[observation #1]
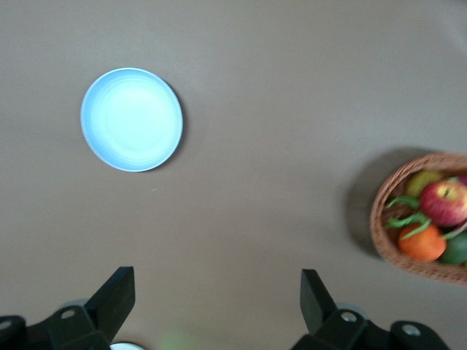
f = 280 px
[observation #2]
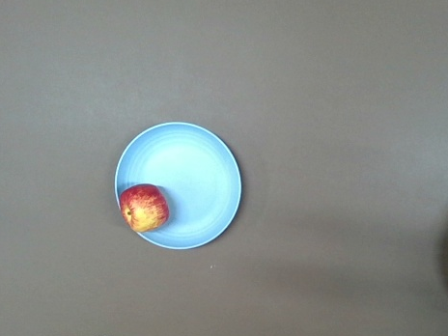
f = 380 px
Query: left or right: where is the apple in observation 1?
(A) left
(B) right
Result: (B) right
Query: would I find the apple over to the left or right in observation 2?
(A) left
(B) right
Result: (A) left
